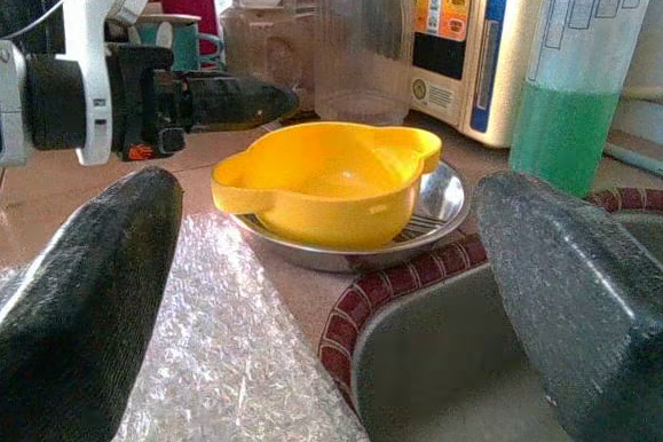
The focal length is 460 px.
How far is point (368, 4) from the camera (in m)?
0.41
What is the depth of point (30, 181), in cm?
37.7
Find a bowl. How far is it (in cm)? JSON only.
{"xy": [331, 180], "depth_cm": 32.5}
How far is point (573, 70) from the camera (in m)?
0.30
